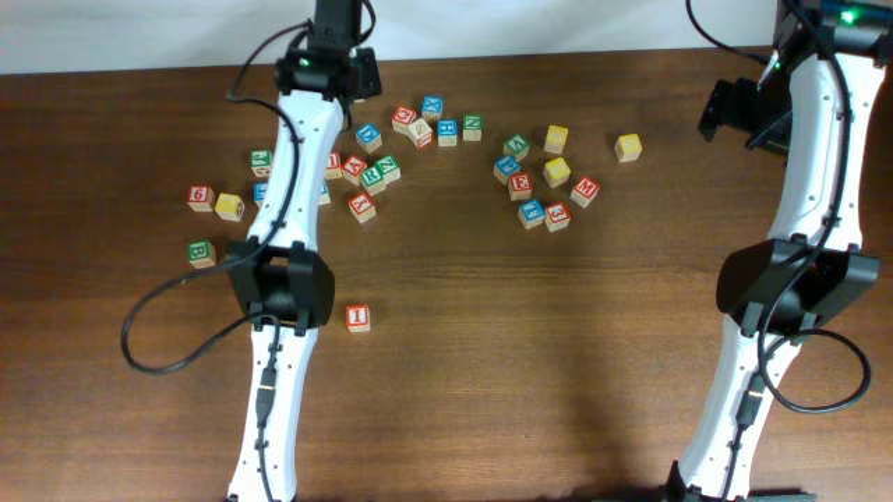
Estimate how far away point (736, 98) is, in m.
0.77
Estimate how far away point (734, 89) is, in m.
0.77
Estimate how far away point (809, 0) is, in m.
0.61
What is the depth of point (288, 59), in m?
0.70
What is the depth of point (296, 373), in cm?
69.7
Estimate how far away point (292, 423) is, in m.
0.71
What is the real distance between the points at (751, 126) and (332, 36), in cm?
50.4
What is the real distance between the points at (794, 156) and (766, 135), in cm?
16.3
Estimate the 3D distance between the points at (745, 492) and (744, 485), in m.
0.009
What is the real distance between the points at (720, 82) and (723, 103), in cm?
2.9
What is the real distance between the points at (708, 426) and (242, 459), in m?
0.50
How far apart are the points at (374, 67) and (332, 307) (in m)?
0.35
